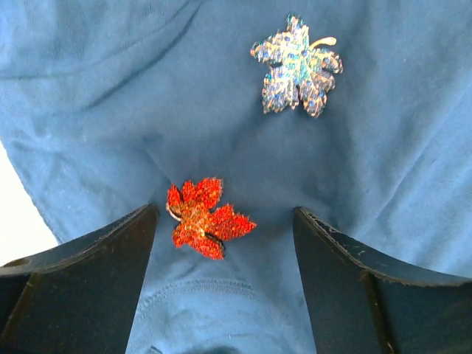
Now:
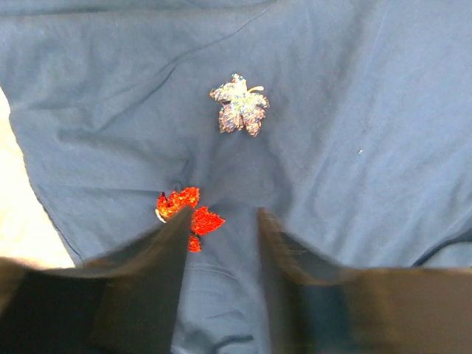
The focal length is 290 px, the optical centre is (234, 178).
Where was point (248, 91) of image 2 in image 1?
[312, 45]
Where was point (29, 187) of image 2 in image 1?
[12, 174]
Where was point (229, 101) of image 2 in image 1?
[280, 63]
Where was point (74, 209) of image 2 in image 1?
[69, 204]
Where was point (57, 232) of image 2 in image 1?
[51, 231]
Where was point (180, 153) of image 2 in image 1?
[203, 138]
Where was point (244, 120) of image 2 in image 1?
[301, 93]
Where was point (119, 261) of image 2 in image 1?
on the gripper
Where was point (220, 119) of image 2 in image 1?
[265, 91]
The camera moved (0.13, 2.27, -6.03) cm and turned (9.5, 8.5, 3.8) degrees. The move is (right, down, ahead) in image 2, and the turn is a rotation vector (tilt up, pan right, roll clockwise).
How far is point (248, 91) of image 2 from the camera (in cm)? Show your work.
In image 1: (312, 45)
Lens distortion: small
Without the rotation = (312, 45) rotated by (-9.5, -8.5, -3.8) degrees = (257, 99)
Disparity in x = 257 − 248 = 9 px, too small to triangulate
Depth by eye ≈ 19.6 cm
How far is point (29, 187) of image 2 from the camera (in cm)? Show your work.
In image 1: (12, 174)
Lens distortion: small
Without the rotation = (12, 174) rotated by (-9.5, -8.5, -3.8) degrees = (-69, 244)
Disparity in x = -69 − 29 = -98 px
Pixels from centre = -69 − 234 = -303 px
Depth = (focal length × move right − pixels from centre × move ahead) / disparity = (290 × 0.13 − (-303) × (-6.03)) / (-98) = (37.7 − 1827.09) / (-98) = -1789.39 / (-98) = 18.3 cm
